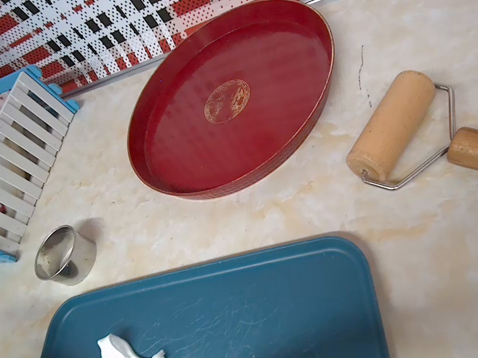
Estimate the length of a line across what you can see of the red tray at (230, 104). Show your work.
True size ≈ 29.5 cm
Edges: (149, 185), (319, 15)
Size in pixels = √((319 - 149)² + (185 - 15)²) = 240 px
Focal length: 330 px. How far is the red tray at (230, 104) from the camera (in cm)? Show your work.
Distance from the camera = focal length × true size / size in pixels = 330 × 29.5 / 240 = 40.6 cm
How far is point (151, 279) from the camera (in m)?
0.368
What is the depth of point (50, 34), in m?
0.632
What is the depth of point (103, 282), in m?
0.418
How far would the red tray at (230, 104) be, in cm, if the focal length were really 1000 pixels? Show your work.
Distance from the camera = focal length × true size / size in pixels = 1000 × 29.5 / 240 = 122.9 cm
